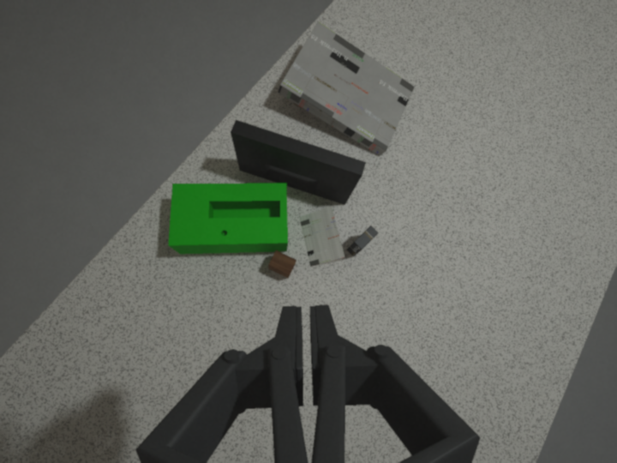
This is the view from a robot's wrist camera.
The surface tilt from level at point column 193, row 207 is 0°.
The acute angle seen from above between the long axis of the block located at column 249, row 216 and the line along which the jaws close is 1°.
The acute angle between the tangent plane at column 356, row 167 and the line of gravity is 89°.
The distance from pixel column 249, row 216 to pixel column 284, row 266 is 3.7 inches.
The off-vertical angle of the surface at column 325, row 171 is 0°.
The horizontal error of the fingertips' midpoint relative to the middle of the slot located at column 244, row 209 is 6.5 inches.
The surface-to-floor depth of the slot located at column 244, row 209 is 1.3 inches.
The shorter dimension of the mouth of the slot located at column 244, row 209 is 1.0 inches.
